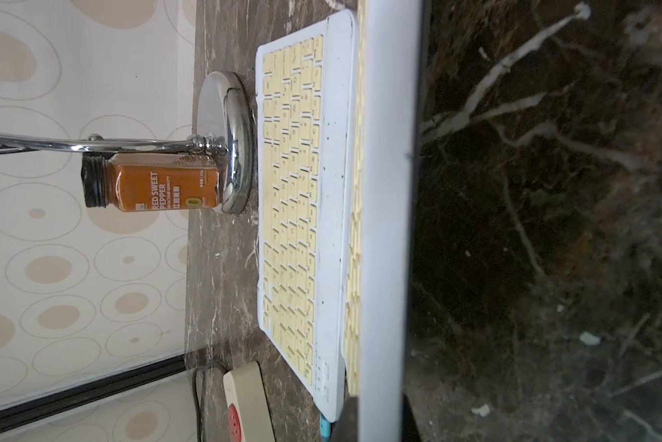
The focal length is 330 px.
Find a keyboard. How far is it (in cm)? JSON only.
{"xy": [306, 66], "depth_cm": 21.7}
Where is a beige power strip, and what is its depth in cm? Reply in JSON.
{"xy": [250, 422], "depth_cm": 33.5}
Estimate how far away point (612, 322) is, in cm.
9.9
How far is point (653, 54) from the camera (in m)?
0.087
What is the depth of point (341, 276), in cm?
20.4
